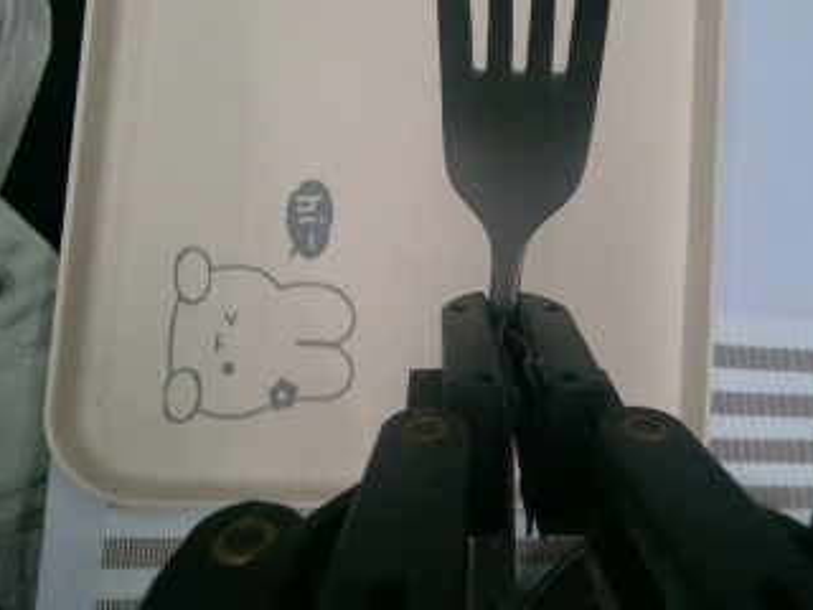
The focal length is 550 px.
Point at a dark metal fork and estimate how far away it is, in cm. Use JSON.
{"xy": [519, 133], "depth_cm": 10.1}
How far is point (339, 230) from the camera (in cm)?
23.0
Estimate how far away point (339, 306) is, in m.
0.23
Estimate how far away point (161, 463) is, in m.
0.21
